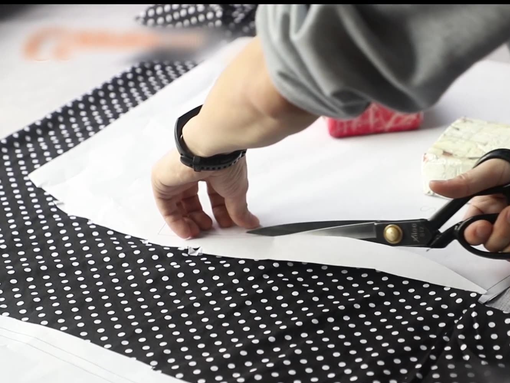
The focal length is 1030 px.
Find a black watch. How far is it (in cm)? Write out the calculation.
Location: (202, 160)
Edges: (175, 127), (227, 167)
Size in pixels = sqrt((227 - 175)**2 + (167 - 127)**2) = 66 px
Physical size ~ 5.5 cm
Depth = focal length * physical size / size in pixels = 1030 * 5.5 / 66 = 85.8 cm
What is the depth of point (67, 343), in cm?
81.1
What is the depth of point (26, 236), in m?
0.943
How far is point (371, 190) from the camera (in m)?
0.994
